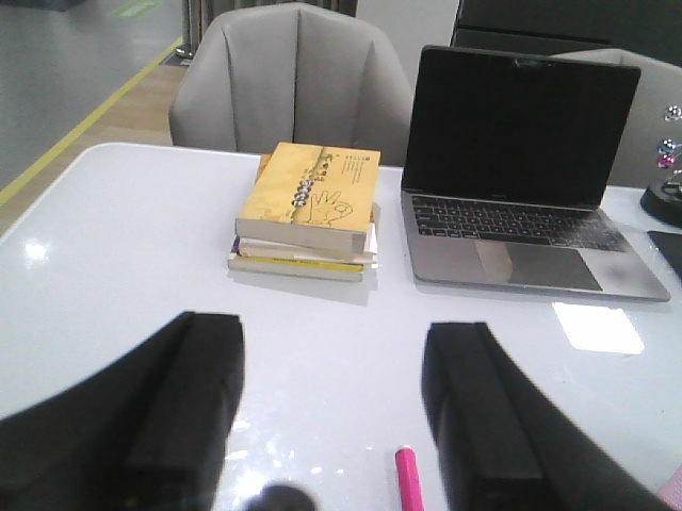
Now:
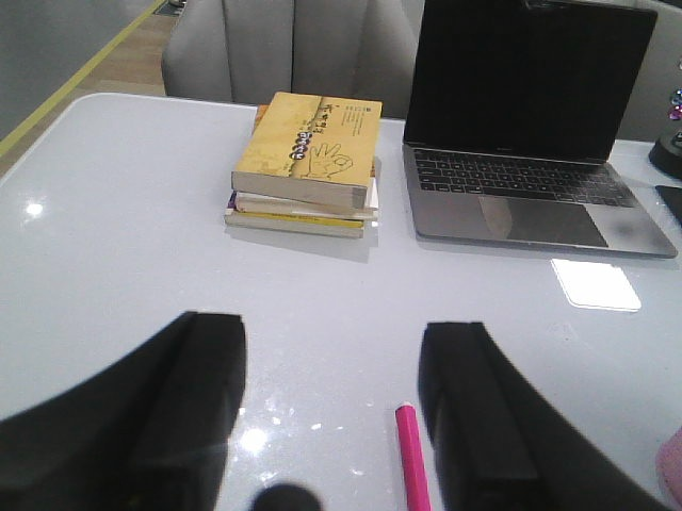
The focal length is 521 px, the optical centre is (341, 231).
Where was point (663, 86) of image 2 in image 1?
[650, 136]
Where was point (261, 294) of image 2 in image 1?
[263, 337]
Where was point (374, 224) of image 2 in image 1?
[373, 268]
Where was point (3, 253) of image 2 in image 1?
[12, 297]
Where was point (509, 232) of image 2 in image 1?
[506, 276]
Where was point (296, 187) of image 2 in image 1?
[298, 233]
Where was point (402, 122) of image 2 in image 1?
[400, 170]
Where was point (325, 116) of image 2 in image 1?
[326, 165]
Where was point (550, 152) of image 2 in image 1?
[543, 199]
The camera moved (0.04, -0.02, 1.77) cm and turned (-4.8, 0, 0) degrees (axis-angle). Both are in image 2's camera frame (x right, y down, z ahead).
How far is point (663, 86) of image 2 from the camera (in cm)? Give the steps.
In image 1: (650, 136)
Lens distortion: small
Without the rotation = (650, 136) rotated by (4.8, 0, 0) degrees = (656, 90)
Shift in x = 656 - 663 = -7 px, too small to triangulate
Estimated depth ~ 95.5 cm
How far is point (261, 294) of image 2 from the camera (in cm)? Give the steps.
In image 1: (263, 337)
Lens distortion: small
Without the rotation = (263, 337) rotated by (4.8, 0, 0) degrees = (264, 292)
Shift in x = 264 - 261 = 3 px, too small to triangulate
Estimated depth ~ 49.9 cm
